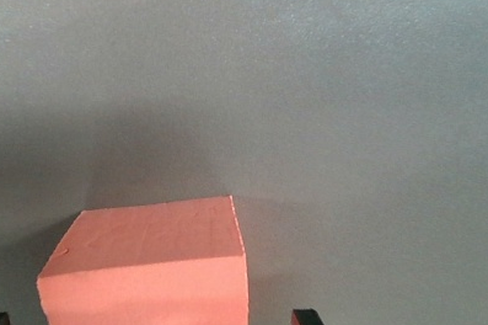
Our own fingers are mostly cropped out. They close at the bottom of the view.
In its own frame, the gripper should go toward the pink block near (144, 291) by 0.0 centimetres to the left and 2.4 centimetres up.
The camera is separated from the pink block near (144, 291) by 13.0 centimetres.
